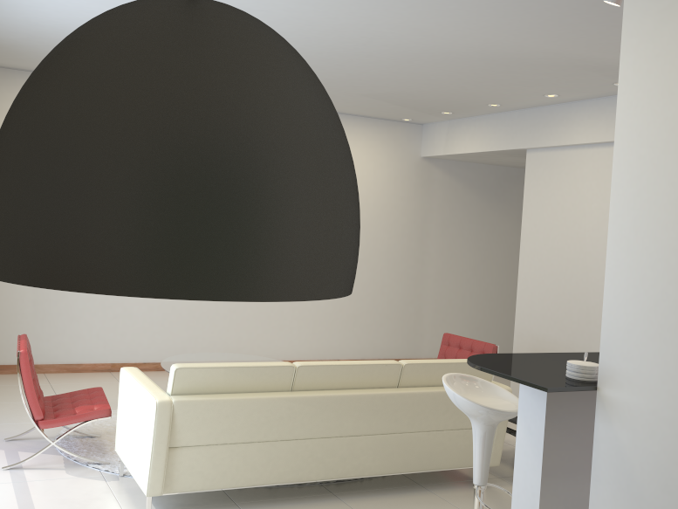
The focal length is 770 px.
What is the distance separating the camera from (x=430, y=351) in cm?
1048

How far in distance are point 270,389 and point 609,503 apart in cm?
220

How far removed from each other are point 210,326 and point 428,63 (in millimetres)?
4196

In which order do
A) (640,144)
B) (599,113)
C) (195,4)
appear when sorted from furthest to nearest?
(599,113) > (640,144) > (195,4)

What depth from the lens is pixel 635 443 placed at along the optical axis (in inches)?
123

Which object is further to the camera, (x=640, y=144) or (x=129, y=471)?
(x=129, y=471)

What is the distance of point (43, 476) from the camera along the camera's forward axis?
511 centimetres

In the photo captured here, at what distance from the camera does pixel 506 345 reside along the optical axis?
1107 centimetres

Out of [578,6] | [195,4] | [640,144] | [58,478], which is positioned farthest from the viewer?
[58,478]

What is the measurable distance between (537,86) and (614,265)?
4.31 metres

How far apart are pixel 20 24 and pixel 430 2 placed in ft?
10.7

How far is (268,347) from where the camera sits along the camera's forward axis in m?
9.37

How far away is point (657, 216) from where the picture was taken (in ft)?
10.0

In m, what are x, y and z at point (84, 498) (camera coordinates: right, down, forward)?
(-1.58, 1.52, 4.78)

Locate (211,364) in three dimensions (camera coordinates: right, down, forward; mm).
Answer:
(-761, 655, 4607)

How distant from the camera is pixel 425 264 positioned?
34.0ft

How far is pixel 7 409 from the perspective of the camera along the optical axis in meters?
6.66

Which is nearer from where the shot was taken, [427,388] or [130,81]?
[130,81]

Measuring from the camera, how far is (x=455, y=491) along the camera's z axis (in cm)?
553

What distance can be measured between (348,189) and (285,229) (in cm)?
16

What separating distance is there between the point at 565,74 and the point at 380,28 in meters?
2.01

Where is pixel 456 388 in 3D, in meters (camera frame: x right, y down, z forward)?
(0.65, 0.75, 4.38)

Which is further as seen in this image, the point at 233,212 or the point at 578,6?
the point at 578,6
